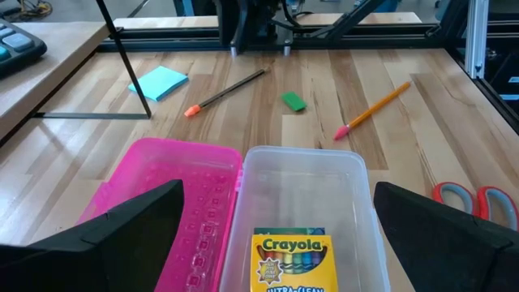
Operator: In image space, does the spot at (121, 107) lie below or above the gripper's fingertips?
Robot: Above
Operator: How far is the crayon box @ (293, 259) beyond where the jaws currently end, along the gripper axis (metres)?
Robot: 0.076 metres
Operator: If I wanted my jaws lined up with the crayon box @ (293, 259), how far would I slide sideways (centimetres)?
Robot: Right 1.6 centimetres
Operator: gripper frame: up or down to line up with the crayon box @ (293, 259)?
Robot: Down
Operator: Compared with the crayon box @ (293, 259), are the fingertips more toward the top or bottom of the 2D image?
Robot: Top
